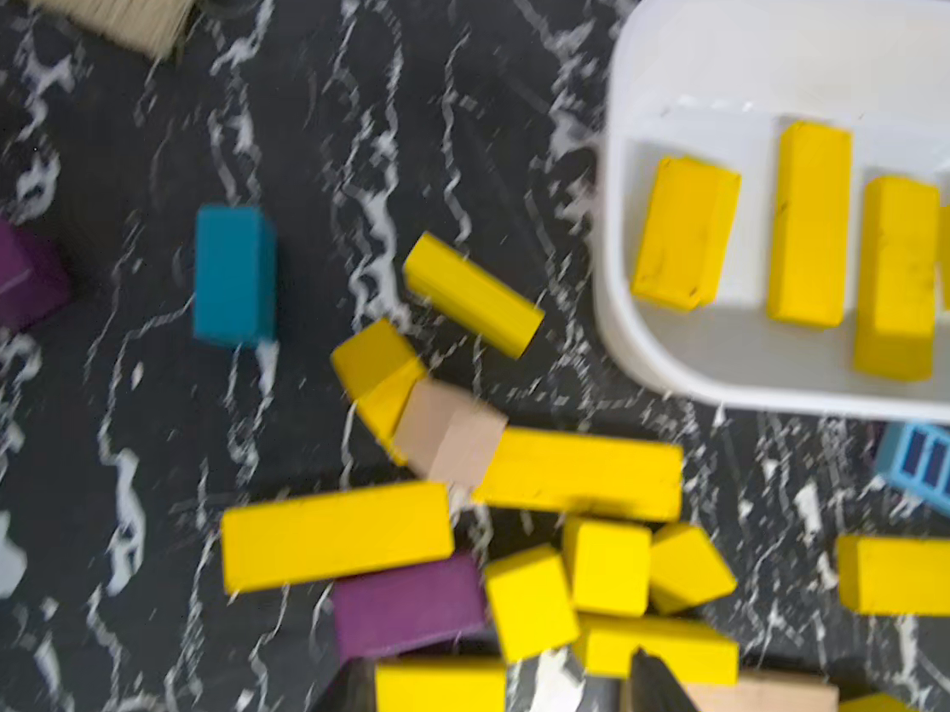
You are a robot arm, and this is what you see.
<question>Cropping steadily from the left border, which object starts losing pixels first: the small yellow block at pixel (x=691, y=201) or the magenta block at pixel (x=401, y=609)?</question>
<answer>The magenta block</answer>
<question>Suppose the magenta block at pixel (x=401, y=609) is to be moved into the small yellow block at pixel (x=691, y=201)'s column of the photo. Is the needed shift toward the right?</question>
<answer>Yes</answer>
